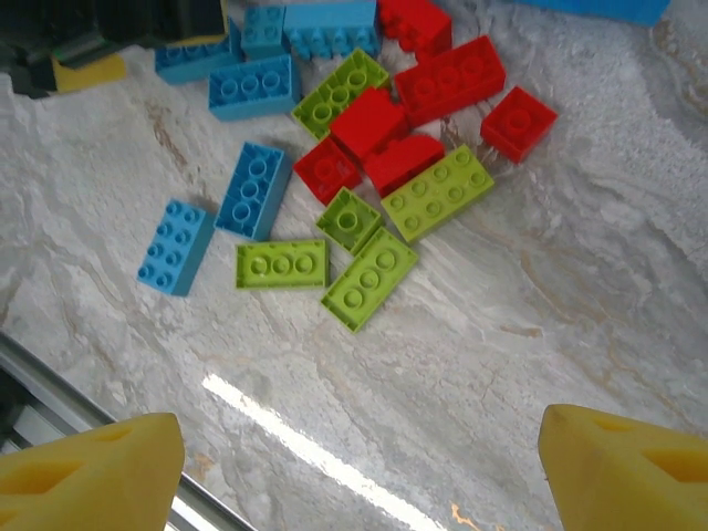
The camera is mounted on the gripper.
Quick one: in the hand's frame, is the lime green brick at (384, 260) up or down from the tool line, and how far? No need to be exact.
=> Down 4 cm
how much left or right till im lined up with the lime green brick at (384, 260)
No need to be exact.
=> Right 2 cm
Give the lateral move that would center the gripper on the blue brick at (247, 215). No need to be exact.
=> Left 8 cm
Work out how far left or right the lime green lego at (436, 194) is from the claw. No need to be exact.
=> Right 5 cm
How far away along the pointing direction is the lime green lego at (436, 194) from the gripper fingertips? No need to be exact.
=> 19 cm
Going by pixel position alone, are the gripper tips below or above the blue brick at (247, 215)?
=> Below
